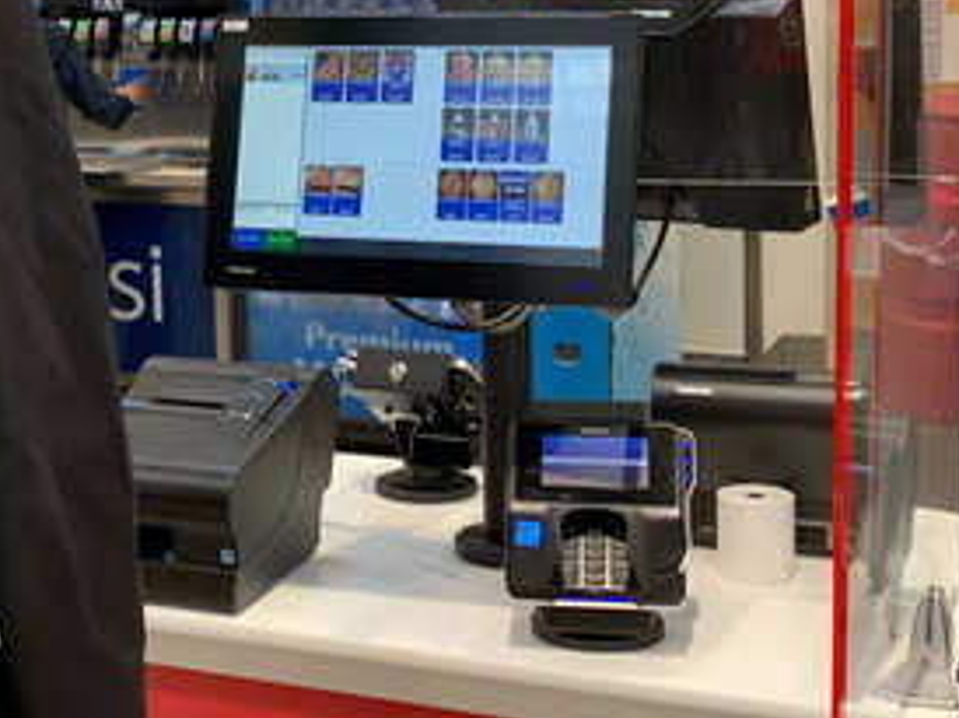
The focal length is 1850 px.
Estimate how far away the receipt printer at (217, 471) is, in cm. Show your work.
Opposite edges: (231, 361), (229, 614)
True size ≈ 28.4 cm
Size in pixels = √((231 - 229)² + (614 - 361)²) = 253 px
Depth = focal length × true size / size in pixels = 1850 × 28.4 / 253 = 207.7 cm
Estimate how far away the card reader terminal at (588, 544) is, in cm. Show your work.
Opposite edges: (599, 410), (599, 651)
True size ≈ 25.1 cm
Size in pixels = 651 - 410 = 241 px
Depth = focal length × true size / size in pixels = 1850 × 25.1 / 241 = 192.7 cm
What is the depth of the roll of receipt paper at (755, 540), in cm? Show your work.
Opposite edges: (756, 483), (756, 583)
True size ≈ 11.0 cm
Size in pixels = 583 - 483 = 100 px
Depth = focal length × true size / size in pixels = 1850 × 11.0 / 100 = 203.5 cm
